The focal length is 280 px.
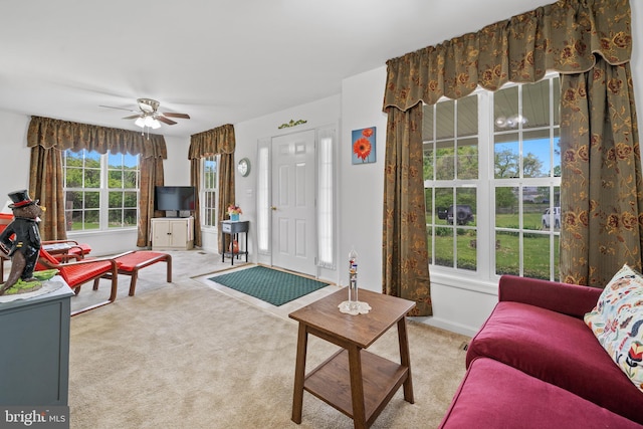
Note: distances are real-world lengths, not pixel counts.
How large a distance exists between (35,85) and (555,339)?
537 centimetres

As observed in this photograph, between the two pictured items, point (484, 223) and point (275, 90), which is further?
point (275, 90)

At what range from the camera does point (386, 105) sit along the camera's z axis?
2.73 meters

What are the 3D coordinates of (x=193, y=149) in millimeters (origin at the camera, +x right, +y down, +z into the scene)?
(-2760, -1407, 6078)

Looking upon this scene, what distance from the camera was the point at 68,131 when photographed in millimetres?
4840

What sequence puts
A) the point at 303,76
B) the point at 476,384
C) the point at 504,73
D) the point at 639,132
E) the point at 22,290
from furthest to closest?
the point at 303,76 > the point at 504,73 > the point at 639,132 > the point at 22,290 > the point at 476,384

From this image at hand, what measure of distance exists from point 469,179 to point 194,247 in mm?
5532

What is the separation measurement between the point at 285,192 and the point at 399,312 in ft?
10.4

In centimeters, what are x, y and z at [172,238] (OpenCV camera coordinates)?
(-304, 49, 575)

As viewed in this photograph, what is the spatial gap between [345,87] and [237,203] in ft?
9.83

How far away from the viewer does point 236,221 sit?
16.0 feet

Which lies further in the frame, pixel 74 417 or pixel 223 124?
pixel 223 124

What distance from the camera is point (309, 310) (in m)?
1.57

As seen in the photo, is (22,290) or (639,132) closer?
(22,290)

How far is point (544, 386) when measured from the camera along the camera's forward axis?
1.05m

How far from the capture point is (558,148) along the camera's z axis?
7.00 ft

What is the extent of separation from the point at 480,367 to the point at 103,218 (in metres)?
6.56

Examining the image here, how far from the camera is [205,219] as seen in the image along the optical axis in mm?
6074

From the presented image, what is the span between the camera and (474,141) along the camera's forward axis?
248 cm

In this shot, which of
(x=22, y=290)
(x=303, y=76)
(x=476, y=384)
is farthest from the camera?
(x=303, y=76)

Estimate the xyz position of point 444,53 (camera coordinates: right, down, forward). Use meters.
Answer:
(1.06, -1.38, 2.43)

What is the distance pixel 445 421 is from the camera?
0.92 meters

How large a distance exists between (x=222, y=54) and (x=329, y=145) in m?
1.66
